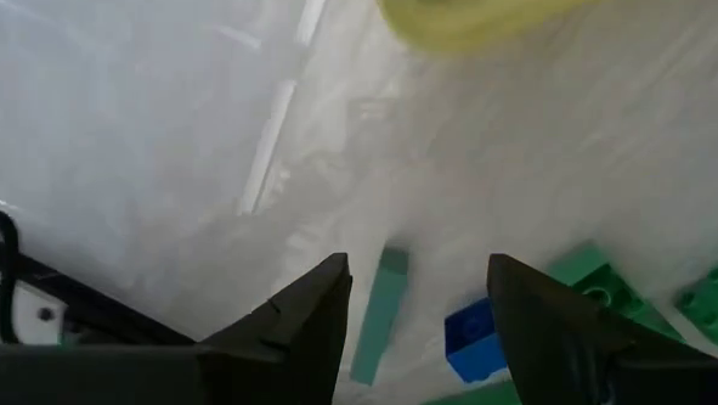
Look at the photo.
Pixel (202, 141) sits 8in from the camera.
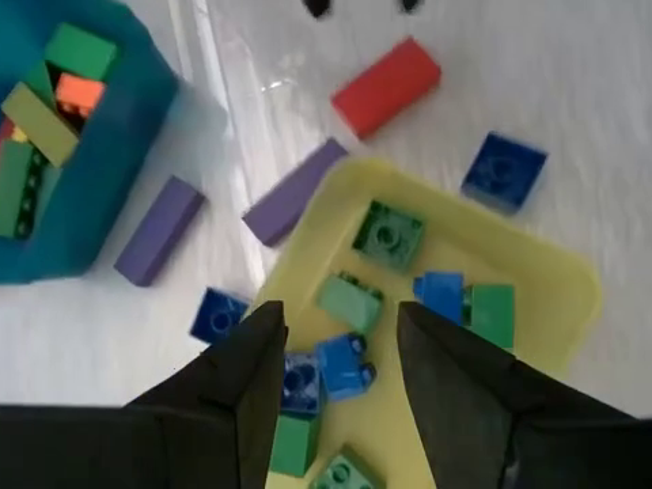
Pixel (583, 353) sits 10in from the camera.
